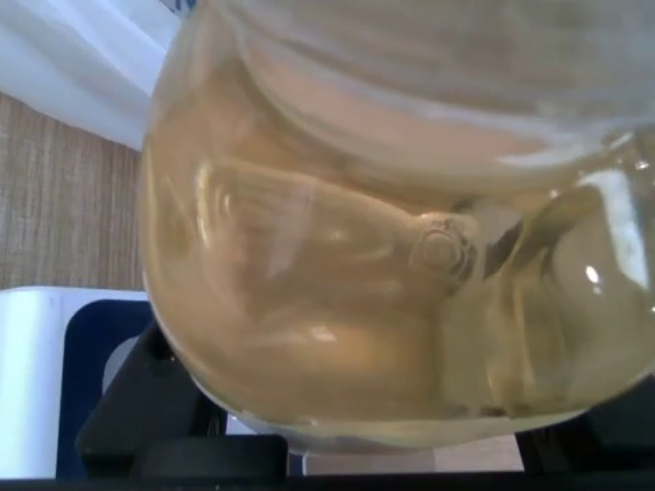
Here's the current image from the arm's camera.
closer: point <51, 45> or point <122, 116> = point <51, 45>
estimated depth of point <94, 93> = 191 millimetres
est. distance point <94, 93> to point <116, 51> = 27 millimetres
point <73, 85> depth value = 185 millimetres
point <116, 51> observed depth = 174 millimetres
